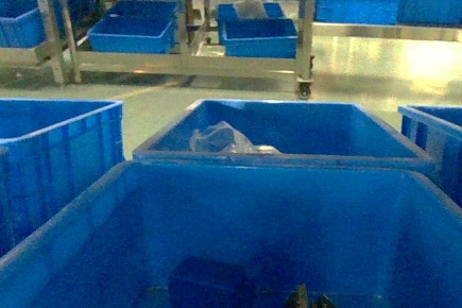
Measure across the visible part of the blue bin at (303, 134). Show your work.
Actual size ≈ 34.2 cm
Endpoints: (165, 128), (404, 139)
Size in pixels = √((404 − 165)² + (139 − 128)²) = 239 px
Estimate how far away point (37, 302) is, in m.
0.27
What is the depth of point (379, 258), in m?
0.49
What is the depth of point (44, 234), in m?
0.29
